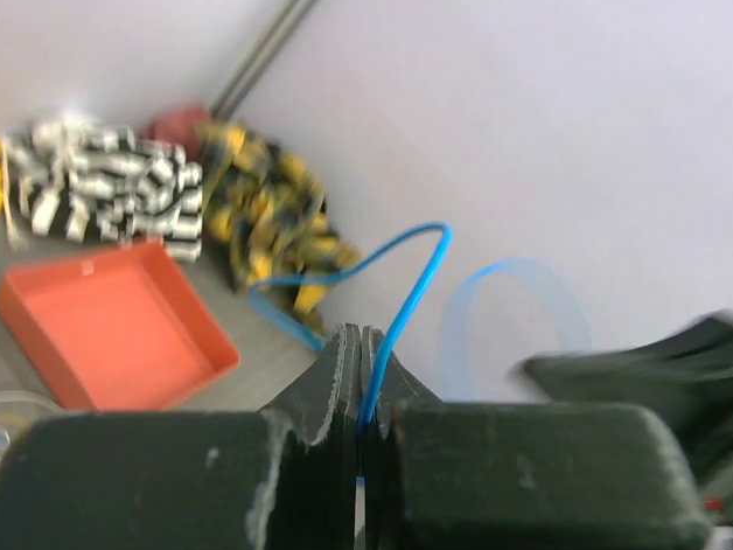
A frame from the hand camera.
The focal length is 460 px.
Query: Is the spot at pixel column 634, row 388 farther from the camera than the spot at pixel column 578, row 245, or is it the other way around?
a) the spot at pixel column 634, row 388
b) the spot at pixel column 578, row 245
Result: b
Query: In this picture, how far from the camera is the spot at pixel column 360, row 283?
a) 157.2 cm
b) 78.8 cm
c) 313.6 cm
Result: b
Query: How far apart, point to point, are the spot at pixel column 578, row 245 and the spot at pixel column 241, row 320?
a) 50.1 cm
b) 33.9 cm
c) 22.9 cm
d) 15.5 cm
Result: a
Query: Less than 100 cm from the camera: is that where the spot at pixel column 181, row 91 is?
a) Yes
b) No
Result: a
